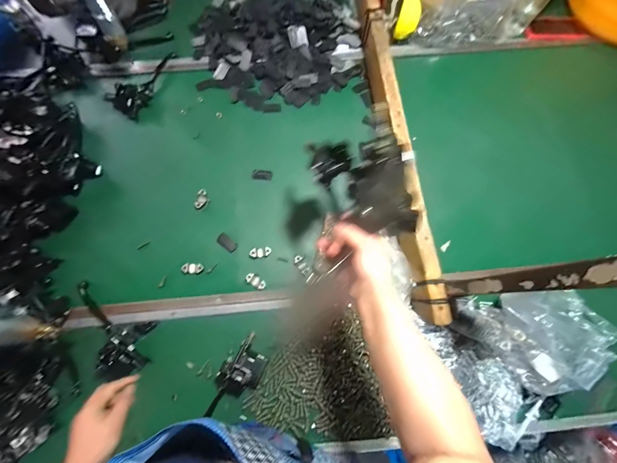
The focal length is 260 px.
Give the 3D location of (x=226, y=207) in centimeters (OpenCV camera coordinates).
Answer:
(-19.5, -5.8, 61.9)

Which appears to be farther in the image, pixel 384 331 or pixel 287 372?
pixel 287 372

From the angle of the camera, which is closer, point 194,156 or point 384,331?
point 384,331

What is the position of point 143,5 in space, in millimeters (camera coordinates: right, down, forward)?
(-474, -647, 749)

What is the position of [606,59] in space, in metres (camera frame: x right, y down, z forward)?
(0.847, -0.488, 0.740)

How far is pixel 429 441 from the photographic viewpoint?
0.838ft

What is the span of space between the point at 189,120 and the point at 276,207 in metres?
0.331

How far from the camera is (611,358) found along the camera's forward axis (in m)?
0.401

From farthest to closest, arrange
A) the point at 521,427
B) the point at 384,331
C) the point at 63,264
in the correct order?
the point at 63,264
the point at 521,427
the point at 384,331

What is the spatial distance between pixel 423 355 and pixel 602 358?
0.300m

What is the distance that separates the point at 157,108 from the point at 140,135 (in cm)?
9.0

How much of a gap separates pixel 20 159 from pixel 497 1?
123.2 cm

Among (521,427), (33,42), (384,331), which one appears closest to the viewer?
(384,331)

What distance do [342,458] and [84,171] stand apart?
81.0 centimetres

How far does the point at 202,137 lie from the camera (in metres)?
0.669

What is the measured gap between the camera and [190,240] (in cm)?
58.8

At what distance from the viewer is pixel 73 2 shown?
68.4 cm

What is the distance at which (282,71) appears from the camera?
27.54 inches

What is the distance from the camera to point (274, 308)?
1.841 feet

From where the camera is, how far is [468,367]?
0.478m

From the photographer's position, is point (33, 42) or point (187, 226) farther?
point (33, 42)

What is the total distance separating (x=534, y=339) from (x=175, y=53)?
3.522ft

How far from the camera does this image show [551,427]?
50.5 cm
